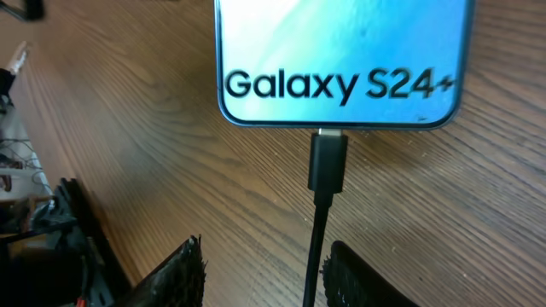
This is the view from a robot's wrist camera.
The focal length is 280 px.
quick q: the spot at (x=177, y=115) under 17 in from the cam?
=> yes
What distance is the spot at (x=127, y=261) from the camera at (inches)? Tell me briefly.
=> Around 13.2 in.
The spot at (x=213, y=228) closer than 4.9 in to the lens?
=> no
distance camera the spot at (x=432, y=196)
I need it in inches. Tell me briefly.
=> Around 7.4 in.
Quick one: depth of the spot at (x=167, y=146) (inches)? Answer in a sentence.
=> It's 13.1 in away.
